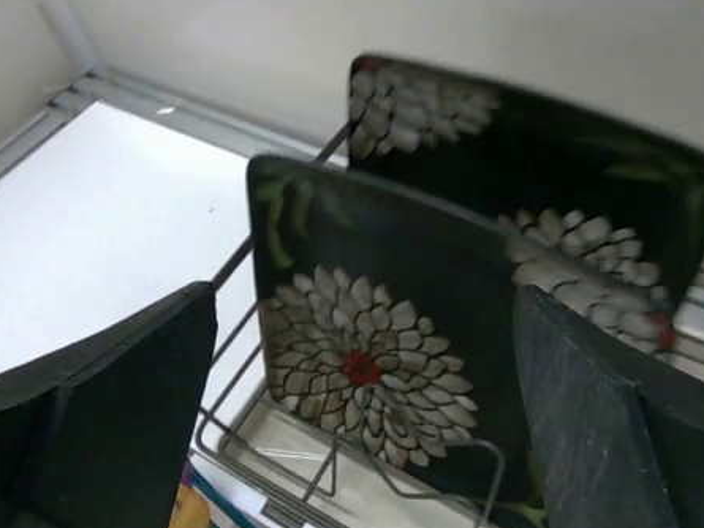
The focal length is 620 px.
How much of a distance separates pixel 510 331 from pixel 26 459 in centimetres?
22.7

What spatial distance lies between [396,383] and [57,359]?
260mm

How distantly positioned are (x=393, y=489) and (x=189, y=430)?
0.270m

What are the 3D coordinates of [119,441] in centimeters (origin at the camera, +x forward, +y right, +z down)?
(10.1, -3.6, 2.8)

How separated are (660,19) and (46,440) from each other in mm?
360

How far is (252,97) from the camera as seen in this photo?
0.617 m

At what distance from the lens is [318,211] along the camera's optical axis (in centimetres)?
28.7

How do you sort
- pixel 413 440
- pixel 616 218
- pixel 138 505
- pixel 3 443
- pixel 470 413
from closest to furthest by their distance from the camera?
1. pixel 3 443
2. pixel 138 505
3. pixel 616 218
4. pixel 470 413
5. pixel 413 440

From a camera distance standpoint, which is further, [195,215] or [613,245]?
[195,215]

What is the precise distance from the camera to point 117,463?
0.332 ft

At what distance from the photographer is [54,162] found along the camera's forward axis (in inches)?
25.05

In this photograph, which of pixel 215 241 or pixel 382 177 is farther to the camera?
pixel 215 241

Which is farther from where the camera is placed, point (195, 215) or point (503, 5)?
point (195, 215)

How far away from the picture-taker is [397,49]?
0.456 m

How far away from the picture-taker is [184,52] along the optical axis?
2.050 ft

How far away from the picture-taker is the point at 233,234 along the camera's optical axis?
1.818 ft

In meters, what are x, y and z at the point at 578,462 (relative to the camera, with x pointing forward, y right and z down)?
(0.098, 0.036, 0.031)

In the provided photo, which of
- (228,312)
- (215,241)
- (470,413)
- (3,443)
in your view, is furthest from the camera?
(215,241)

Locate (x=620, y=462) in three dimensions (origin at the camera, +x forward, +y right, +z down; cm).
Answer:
(8.0, 3.5, 2.6)

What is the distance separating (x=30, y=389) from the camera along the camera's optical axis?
0.280 feet

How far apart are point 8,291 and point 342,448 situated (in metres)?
0.337

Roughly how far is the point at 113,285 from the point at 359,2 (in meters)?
0.309

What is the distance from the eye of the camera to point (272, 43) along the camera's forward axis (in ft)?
1.752
